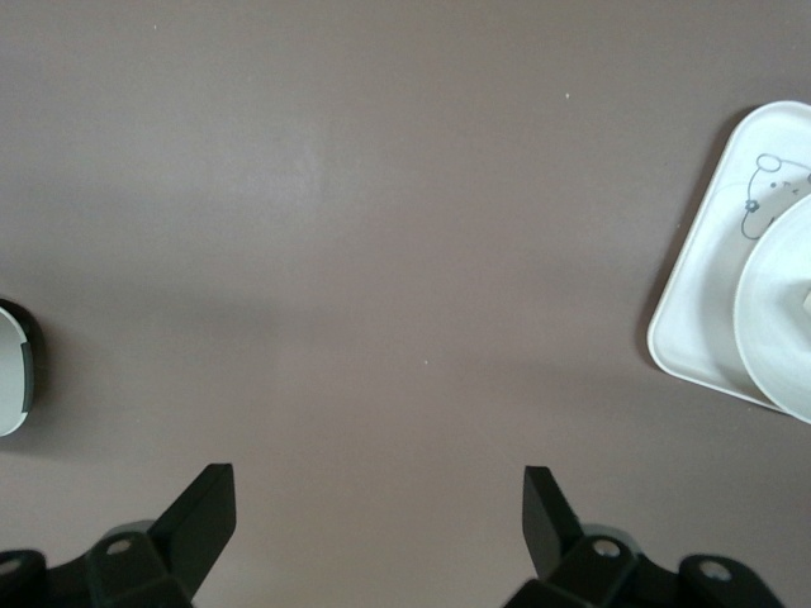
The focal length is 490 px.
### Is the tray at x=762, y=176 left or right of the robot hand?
right

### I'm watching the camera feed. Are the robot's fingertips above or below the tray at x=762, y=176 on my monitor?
below

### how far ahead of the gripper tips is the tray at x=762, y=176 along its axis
225 millimetres

